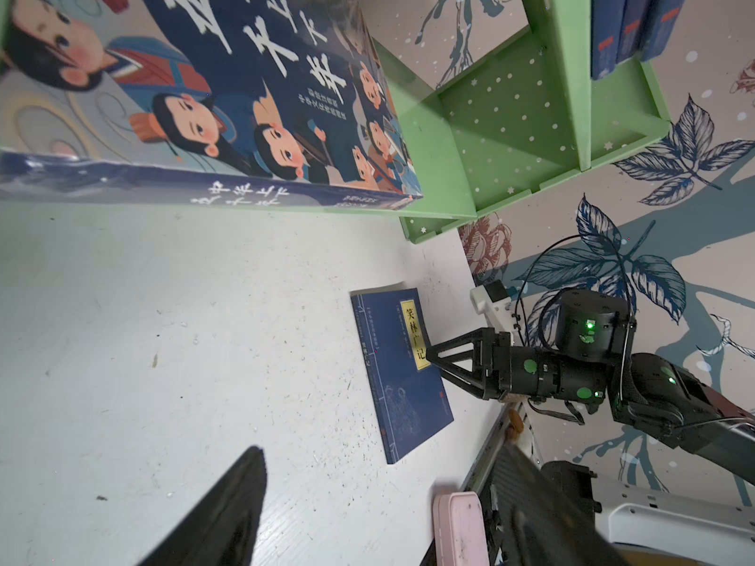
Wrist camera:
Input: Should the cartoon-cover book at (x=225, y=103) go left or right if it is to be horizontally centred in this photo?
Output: Right.
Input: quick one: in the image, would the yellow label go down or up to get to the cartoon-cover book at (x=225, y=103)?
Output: Up.
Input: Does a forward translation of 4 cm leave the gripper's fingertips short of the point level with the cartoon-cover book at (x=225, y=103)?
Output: Yep.
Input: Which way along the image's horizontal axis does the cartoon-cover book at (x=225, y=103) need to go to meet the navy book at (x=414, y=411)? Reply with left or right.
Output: Right.
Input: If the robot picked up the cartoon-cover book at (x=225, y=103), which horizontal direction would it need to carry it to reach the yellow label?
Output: Right.
